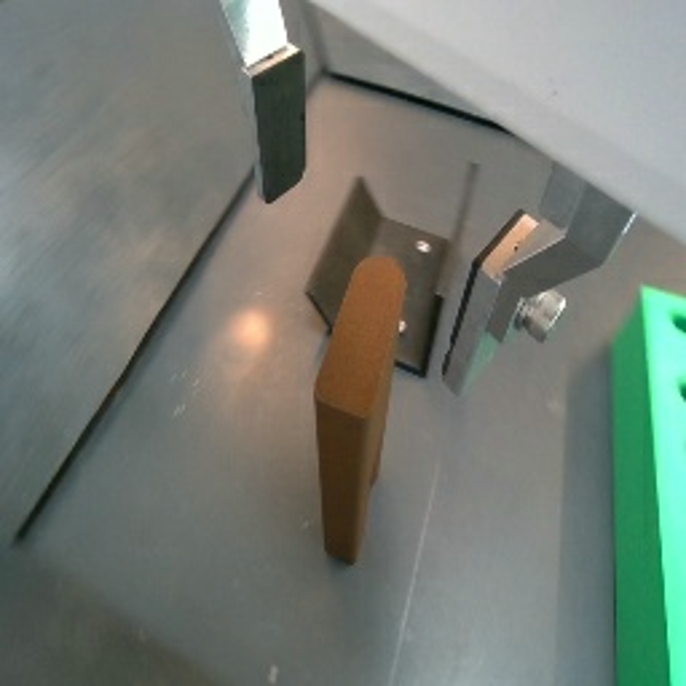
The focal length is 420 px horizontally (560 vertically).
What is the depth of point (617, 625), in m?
0.254
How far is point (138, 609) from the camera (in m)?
0.264
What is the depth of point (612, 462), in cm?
30.6
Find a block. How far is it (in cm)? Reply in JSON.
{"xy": [355, 381], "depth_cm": 16.1}
